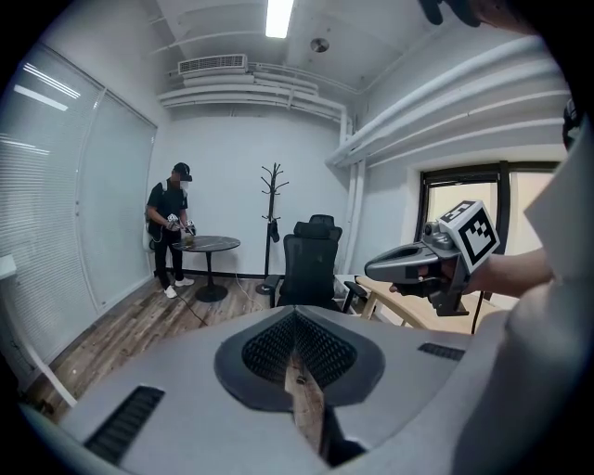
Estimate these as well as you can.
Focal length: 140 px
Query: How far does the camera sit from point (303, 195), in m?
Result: 2.17
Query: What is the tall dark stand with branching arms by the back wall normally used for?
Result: It is normally used for hanging coats, hats and bags.
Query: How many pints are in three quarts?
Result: There are six pints in three quarts.
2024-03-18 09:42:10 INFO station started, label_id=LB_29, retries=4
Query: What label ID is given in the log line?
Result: The label ID is LB_29.
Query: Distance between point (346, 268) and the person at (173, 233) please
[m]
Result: 2.43
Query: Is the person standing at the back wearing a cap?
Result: Yes, that person is wearing a dark cap.
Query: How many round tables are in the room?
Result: There is one round table.
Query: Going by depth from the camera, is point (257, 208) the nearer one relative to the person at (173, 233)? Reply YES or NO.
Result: NO
